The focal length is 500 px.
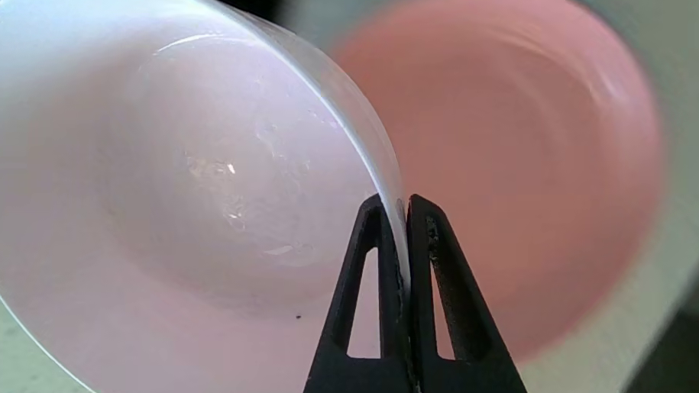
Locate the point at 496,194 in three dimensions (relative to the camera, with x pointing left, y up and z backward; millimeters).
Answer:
(-87, 0, -293)

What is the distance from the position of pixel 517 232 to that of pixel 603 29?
11.8 cm

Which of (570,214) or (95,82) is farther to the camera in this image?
(570,214)

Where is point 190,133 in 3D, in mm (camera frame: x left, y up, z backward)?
(58, 23, -183)

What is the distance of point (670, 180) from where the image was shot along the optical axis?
30.7cm

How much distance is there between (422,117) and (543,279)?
126 mm

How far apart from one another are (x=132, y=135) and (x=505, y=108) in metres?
0.194

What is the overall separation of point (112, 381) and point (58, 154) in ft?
0.268

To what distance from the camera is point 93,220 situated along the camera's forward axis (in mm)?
184

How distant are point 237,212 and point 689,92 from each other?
27.0 cm

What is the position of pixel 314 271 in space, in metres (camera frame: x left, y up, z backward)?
(0.014, -0.029, -0.191)

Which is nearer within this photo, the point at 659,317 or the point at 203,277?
the point at 203,277

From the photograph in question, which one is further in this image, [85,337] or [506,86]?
[506,86]

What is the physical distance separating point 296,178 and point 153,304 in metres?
0.076

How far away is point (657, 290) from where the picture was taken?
0.327 meters

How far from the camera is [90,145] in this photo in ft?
0.588

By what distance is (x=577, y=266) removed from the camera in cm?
29.9

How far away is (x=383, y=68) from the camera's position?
26.3 cm

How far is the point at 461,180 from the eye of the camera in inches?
11.39

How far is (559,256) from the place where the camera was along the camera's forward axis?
30.1 cm

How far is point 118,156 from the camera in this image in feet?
0.604
